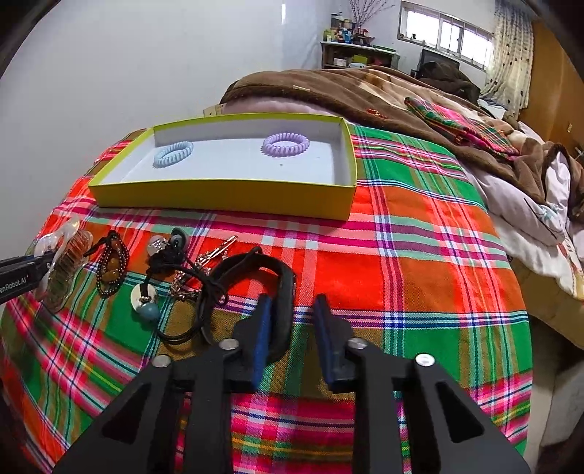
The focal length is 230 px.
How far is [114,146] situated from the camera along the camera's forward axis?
0.303 meters

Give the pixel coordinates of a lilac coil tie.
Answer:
(285, 144)

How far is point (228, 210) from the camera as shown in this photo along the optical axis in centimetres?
17.7

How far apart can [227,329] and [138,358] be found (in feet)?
0.210

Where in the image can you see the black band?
(263, 288)

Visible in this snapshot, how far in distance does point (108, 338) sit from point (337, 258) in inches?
6.74

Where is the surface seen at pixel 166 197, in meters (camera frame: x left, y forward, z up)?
(0.105, 0.168, 0.041)

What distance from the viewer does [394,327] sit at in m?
0.115

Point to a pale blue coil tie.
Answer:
[173,153]

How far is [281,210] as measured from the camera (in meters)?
0.169

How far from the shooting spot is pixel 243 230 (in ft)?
0.538

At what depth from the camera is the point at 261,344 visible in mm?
82

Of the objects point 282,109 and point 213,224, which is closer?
point 213,224

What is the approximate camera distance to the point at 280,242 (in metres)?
0.157

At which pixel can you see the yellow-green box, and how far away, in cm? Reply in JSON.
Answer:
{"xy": [223, 197], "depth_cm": 16.4}

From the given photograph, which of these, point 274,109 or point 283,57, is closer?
point 274,109

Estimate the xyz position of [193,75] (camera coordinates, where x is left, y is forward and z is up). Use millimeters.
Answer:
(486, 808, 851)

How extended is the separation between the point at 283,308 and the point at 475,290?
14.4 cm

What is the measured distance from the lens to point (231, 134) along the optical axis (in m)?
0.264

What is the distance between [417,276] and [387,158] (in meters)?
0.158
